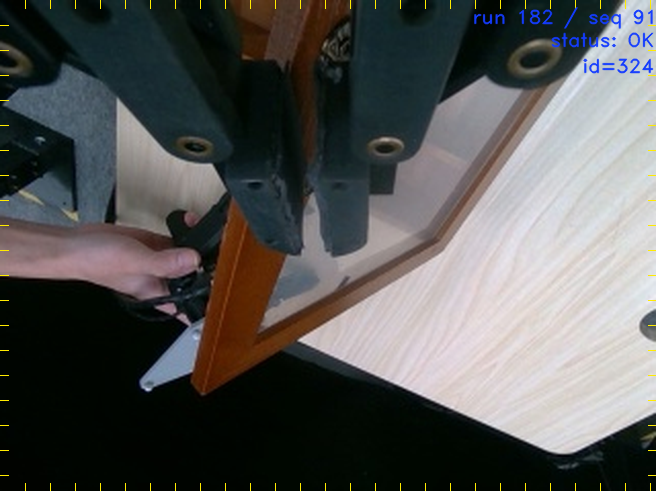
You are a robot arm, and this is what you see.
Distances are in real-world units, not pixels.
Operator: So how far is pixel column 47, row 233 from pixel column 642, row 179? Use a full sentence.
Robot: Pixel column 47, row 233 and pixel column 642, row 179 sit about 46.4 centimeters from each other.
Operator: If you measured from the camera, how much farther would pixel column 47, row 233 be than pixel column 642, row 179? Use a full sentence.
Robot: Relative to the camera, pixel column 47, row 233 is deeper than pixel column 642, row 179 by 8.6 centimeters.
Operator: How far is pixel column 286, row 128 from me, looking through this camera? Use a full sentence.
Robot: As far as I can tell, pixel column 286, row 128 is 8.4 centimeters from the camera.
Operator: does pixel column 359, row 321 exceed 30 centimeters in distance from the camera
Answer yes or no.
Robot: yes
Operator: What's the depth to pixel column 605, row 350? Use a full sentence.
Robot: Along the camera's viewing axis, pixel column 605, row 350 is 40.9 centimeters out.
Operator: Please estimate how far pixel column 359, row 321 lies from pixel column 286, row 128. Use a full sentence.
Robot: A straight line from pixel column 359, row 321 to pixel column 286, row 128 would be 42.2 centimeters long.
